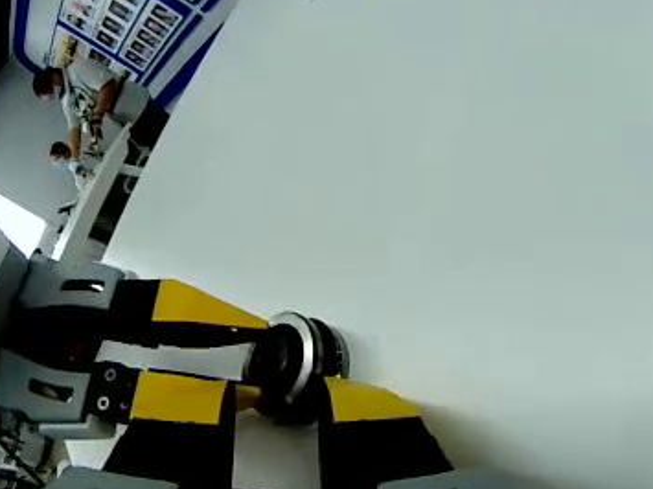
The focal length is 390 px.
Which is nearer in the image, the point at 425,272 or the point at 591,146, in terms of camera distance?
the point at 591,146

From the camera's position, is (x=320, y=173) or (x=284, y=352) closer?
(x=284, y=352)

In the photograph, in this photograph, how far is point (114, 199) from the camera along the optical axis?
1.938 m

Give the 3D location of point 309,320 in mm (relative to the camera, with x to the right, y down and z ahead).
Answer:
(-6, 28, 141)

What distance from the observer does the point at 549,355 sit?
9.1 centimetres

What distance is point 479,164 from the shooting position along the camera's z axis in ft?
0.445

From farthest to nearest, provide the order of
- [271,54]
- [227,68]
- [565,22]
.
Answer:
[227,68]
[271,54]
[565,22]

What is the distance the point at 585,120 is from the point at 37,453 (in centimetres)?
454.1

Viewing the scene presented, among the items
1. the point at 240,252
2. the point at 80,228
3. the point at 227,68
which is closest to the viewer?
the point at 240,252

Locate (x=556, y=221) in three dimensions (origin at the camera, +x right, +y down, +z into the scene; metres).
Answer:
(0.071, -0.005, 0.105)

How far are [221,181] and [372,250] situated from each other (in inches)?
7.99

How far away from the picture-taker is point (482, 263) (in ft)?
0.392

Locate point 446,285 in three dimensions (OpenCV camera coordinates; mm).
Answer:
(40, 14, 126)

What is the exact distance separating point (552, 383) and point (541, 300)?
24 millimetres

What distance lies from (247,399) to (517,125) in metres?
0.141

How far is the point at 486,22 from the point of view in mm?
160

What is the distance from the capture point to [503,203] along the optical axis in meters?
0.122

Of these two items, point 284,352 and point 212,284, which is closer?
point 284,352

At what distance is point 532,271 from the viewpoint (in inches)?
4.14

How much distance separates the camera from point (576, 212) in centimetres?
10.0

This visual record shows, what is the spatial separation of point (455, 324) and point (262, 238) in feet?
0.455

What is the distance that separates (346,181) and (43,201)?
4.387m

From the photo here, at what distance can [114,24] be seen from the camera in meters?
2.542
